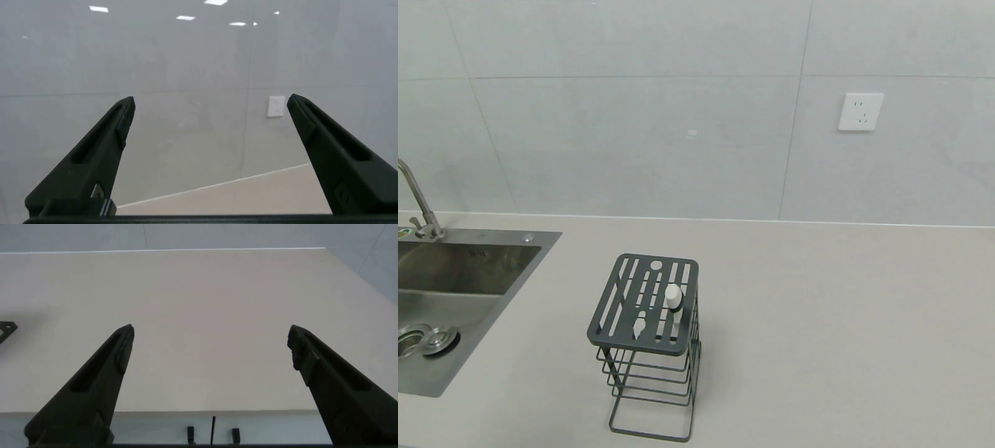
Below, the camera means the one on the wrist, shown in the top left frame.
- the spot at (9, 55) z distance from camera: 50.7 centimeters
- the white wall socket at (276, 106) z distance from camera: 91.6 centimeters
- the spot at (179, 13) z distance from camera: 64.9 centimeters
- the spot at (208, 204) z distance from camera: 75.5 centimeters
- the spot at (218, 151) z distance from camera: 83.3 centimeters
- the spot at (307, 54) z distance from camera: 90.6 centimeters
